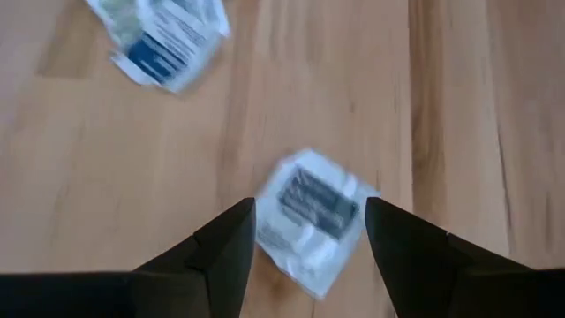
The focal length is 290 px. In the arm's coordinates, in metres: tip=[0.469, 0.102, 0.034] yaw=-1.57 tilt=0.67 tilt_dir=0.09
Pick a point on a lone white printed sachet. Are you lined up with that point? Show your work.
Lone white printed sachet: pixel (311, 216)
Spot straight below the gripper: (313, 216)
Gap right in the image ≈ -0.001 m
Gap up in the image ≈ 0.000 m
Image right, in the arm's axes = (cos(yaw), sin(yaw)) = (cos(-1.57), sin(-1.57)) = (0.001, -1.000)
Image up, in the arm's axes = (-sin(yaw), cos(yaw)) = (1.000, 0.001)
Move = gap right × image right + gap up × image up = -0.001 × (0.001, -1.000) + 0.000 × (1.000, 0.001) = (0.000, 0.001) m
Target = tip + move = (0.469, 0.102) + (0.000, 0.001) = (0.469, 0.103) m
Distance to move = √(0.000² + 0.001²) = 0.001 m
Lined up (within 0.02 m)? 0.001 < 0.02, so yes
